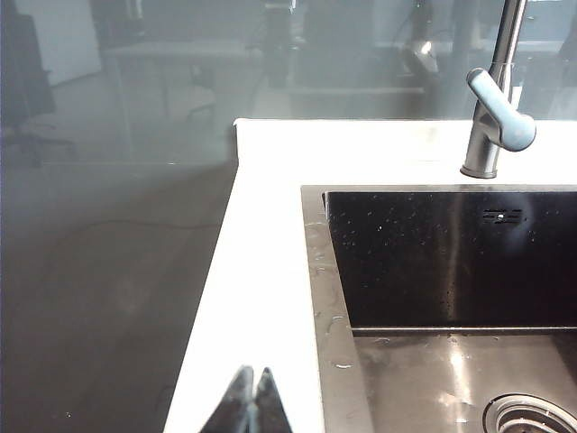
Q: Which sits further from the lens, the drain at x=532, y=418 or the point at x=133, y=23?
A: The point at x=133, y=23
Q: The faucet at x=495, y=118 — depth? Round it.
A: Around 18 inches
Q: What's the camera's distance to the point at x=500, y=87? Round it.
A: Around 19 inches
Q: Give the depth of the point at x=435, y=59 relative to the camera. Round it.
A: Around 22 inches
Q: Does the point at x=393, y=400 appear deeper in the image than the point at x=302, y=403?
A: Yes
